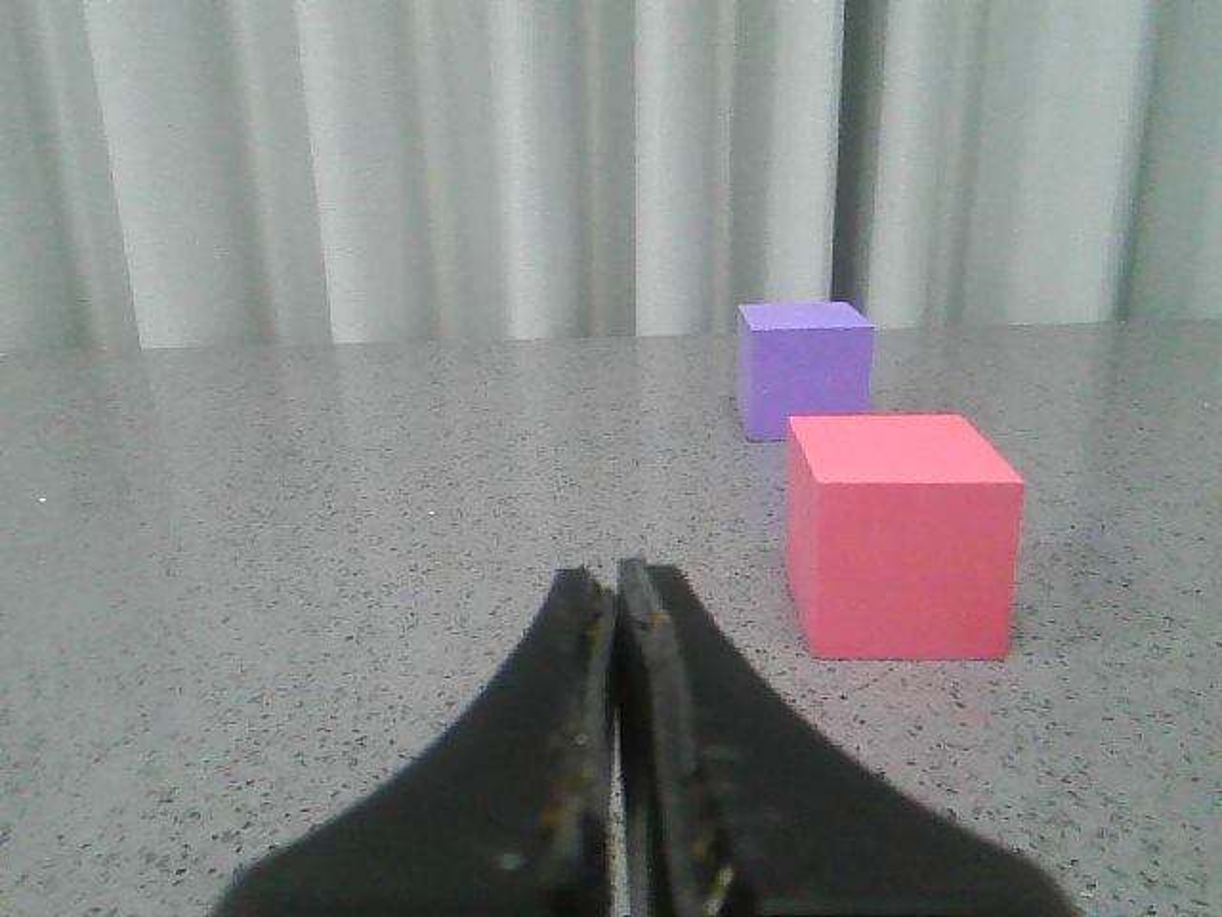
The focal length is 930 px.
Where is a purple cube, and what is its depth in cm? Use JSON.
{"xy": [804, 352], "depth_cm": 46.9}
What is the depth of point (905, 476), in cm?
28.0
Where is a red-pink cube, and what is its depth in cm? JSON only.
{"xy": [902, 501], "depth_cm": 27.8}
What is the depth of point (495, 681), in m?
0.090
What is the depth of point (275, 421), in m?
0.540
